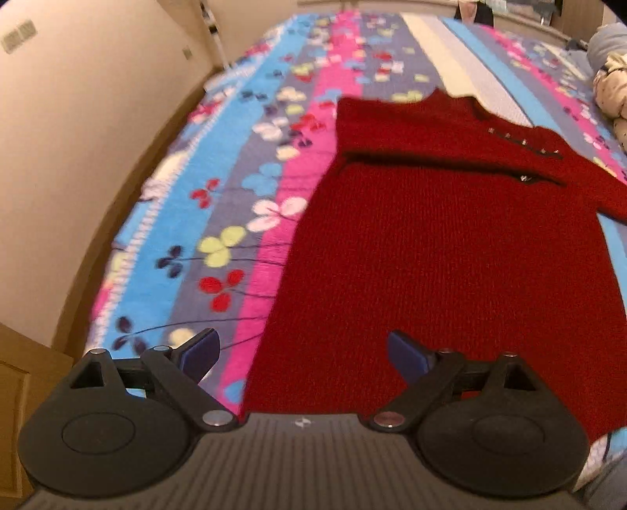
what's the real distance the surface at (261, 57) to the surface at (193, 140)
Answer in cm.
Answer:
46.8
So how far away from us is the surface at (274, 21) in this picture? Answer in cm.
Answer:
145.9
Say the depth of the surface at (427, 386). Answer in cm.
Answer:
7.3
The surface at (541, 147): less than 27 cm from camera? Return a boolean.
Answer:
false
